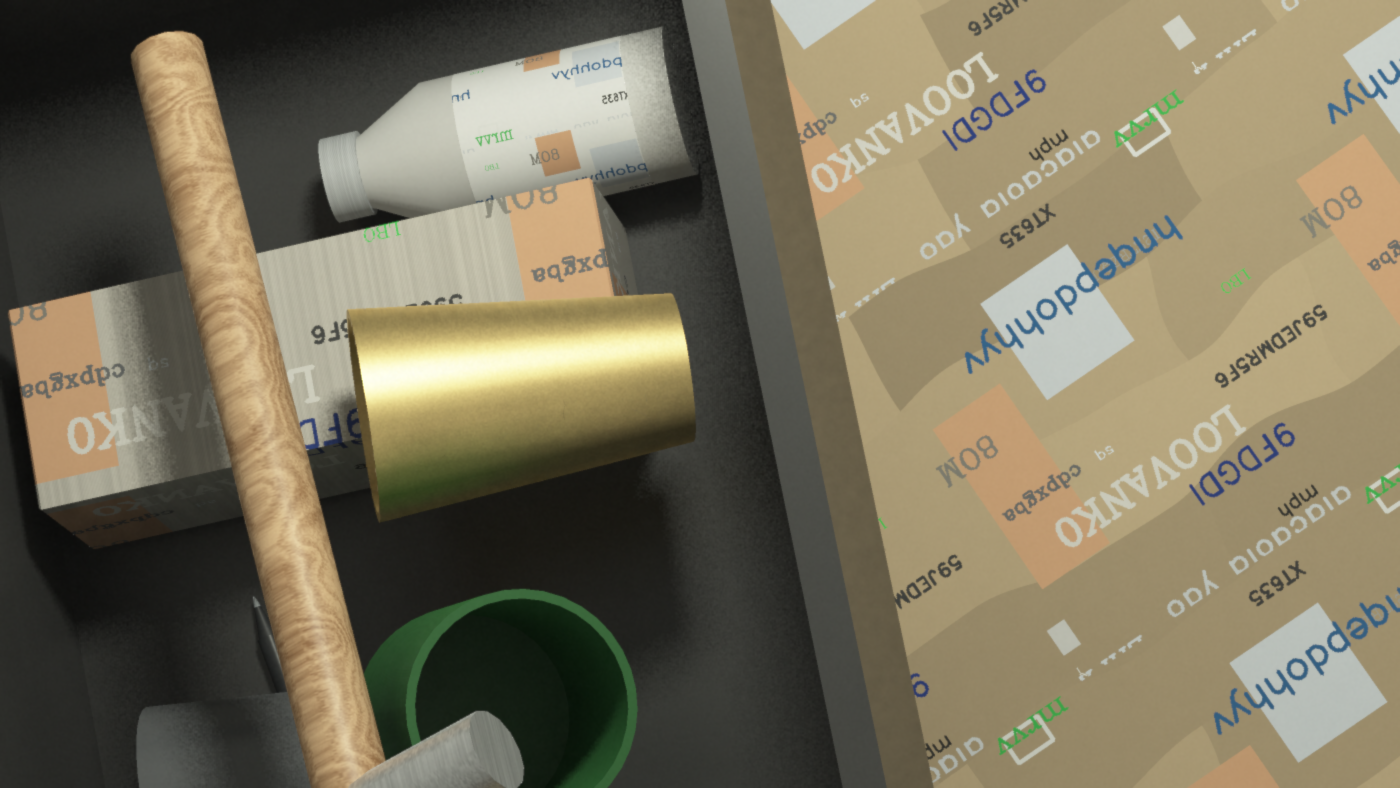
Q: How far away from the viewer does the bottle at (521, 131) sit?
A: 1.93 m
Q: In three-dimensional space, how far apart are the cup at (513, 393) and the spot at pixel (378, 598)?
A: 0.16 m
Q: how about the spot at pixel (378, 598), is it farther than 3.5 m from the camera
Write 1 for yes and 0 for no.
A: 0
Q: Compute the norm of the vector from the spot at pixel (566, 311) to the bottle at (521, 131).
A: 0.11 m
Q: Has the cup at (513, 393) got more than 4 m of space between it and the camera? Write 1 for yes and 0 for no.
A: 0
